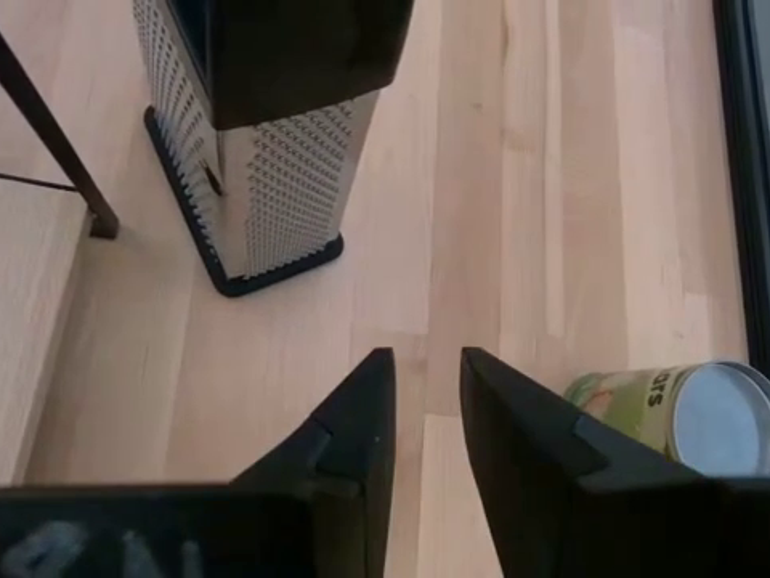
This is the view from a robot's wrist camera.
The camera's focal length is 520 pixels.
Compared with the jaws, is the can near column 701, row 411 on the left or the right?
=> Right.
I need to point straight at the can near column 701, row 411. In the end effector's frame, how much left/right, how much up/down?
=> Right 13.9 cm, down 8.5 cm.
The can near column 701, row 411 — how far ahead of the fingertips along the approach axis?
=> 11.3 cm.
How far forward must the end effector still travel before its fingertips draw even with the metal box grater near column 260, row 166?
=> 8.0 cm.
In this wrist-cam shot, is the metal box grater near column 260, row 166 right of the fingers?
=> Nope.
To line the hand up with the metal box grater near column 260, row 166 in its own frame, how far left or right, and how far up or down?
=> Left 5.2 cm, up 3.3 cm.
